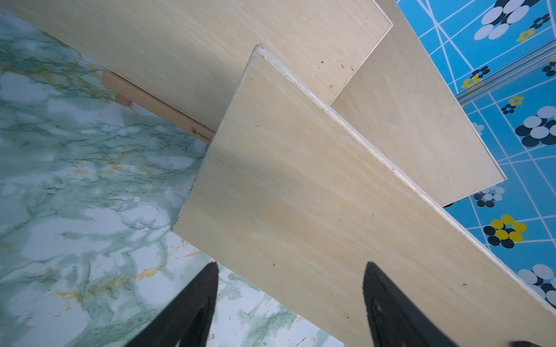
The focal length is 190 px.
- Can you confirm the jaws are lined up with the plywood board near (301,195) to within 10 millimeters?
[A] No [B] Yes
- [A]
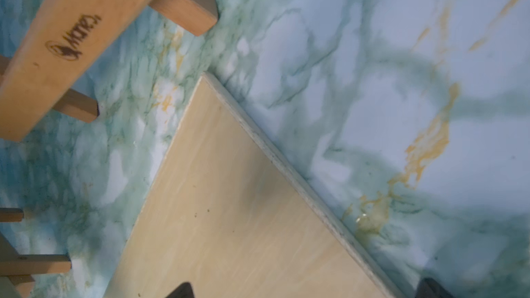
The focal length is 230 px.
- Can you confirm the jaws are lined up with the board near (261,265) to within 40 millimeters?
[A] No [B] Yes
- [B]
